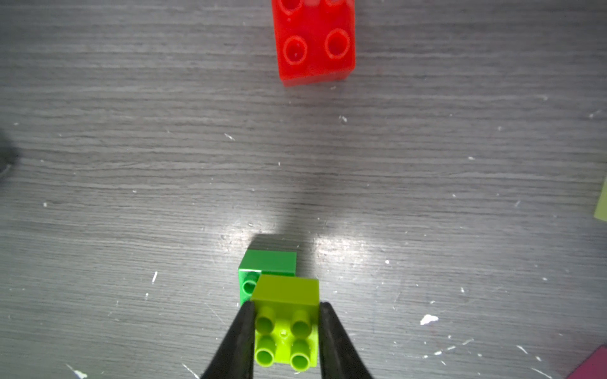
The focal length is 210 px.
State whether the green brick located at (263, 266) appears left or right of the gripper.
Left!
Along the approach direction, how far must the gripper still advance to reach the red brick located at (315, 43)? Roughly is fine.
The red brick located at (315, 43) is 4 centimeters ahead.
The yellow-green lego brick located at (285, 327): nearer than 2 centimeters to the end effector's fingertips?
yes
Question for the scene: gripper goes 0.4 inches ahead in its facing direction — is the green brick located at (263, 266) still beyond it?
yes
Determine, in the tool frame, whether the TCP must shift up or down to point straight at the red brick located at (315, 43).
For pointing at the red brick located at (315, 43), the required vertical shift in the tool frame is up.
